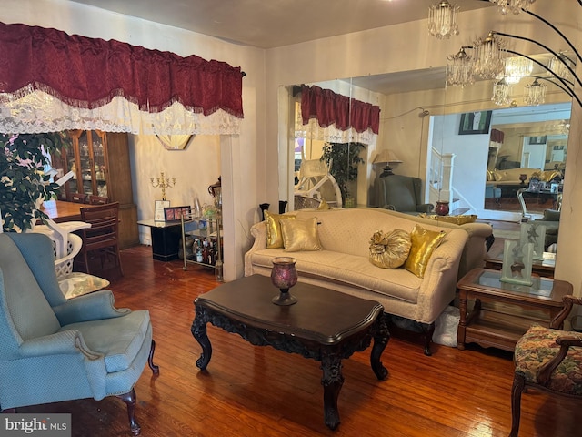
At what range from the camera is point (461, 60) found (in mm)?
2916

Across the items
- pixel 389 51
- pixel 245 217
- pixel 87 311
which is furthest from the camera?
pixel 245 217

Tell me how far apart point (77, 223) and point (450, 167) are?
3915 mm

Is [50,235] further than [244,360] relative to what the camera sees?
Yes

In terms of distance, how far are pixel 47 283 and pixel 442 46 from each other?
3502 millimetres

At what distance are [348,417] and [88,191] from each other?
5.55 m

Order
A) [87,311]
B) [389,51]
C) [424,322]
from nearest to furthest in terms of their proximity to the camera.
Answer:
[87,311] → [424,322] → [389,51]

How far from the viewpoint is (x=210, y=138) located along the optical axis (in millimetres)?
5398

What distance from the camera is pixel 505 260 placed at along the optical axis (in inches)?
117

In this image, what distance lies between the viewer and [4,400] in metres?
1.99

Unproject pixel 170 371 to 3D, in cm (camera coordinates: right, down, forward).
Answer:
(-83, 106, 268)

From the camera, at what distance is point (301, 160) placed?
4.51 m

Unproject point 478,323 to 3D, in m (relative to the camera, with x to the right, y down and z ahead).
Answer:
(1.46, 0.81, 3.02)

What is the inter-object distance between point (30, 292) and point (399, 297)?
96.5 inches

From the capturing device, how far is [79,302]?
2443 millimetres

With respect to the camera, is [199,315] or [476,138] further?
[476,138]

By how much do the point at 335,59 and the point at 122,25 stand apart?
6.52 feet

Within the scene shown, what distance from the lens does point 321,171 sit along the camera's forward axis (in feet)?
14.3

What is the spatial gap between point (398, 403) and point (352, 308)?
2.03ft

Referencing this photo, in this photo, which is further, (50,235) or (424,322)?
(50,235)

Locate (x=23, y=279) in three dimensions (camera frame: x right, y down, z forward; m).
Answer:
(-1.51, 0.34, 2.20)

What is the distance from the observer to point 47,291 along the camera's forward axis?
7.91 ft

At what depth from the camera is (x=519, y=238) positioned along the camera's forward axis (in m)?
3.11
